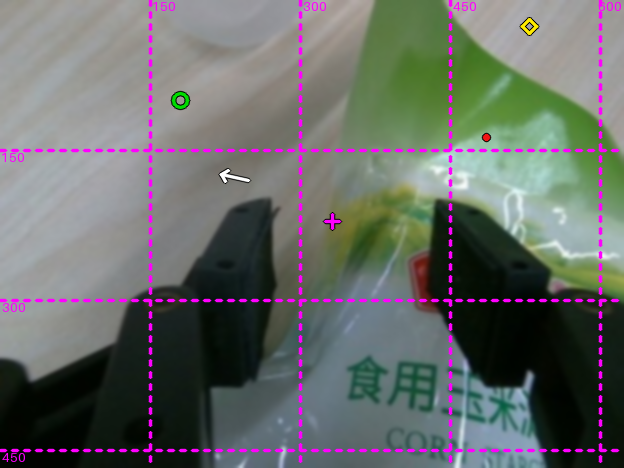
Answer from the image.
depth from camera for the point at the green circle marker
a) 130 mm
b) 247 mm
a
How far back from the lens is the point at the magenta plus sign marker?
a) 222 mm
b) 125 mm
b
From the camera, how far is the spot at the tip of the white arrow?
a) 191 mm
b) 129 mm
b
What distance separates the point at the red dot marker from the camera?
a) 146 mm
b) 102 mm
a
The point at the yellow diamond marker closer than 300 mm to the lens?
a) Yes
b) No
a
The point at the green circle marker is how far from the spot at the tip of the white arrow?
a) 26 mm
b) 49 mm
a
